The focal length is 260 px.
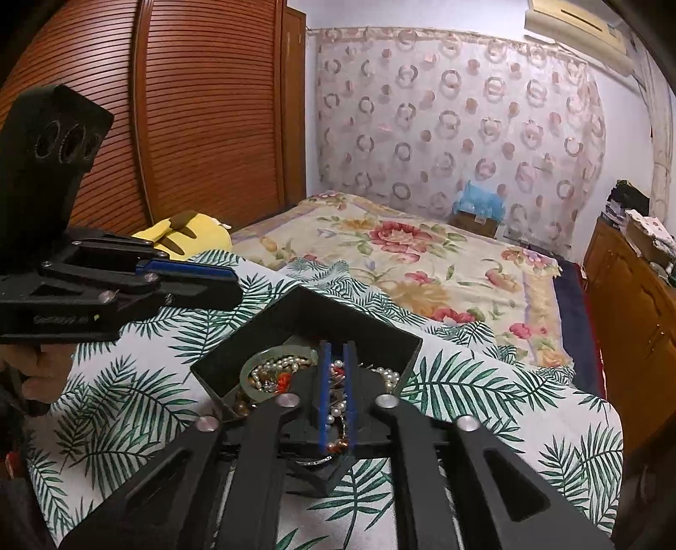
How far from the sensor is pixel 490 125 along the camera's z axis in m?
1.32

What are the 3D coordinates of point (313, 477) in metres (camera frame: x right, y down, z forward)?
(-0.013, 0.107, 0.117)

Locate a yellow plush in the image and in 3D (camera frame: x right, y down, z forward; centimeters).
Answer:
[185, 233], at (-42.3, -14.7, 63.2)

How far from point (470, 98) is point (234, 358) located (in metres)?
2.01

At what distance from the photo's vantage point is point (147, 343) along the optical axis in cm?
24.9

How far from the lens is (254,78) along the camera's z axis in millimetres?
847

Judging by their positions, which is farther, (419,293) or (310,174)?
(310,174)

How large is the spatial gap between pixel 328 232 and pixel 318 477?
1036mm

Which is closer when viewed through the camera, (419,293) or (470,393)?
(470,393)

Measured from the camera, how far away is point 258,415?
0.231ft

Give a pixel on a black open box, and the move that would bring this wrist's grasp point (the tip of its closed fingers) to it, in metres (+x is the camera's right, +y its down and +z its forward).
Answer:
(295,313), offset (-0.041, -0.010, 0.123)

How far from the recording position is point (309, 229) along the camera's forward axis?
3.537 ft

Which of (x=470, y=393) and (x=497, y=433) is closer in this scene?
(x=497, y=433)

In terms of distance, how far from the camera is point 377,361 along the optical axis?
0.22 meters

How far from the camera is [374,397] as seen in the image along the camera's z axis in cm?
8.5

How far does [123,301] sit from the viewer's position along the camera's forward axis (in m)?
0.08

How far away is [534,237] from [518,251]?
807 mm

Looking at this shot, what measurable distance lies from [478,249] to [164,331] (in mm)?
1147

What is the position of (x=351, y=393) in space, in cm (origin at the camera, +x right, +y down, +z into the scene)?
(0.5, 3.8, 8.6)

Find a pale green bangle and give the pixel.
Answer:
(246, 371)
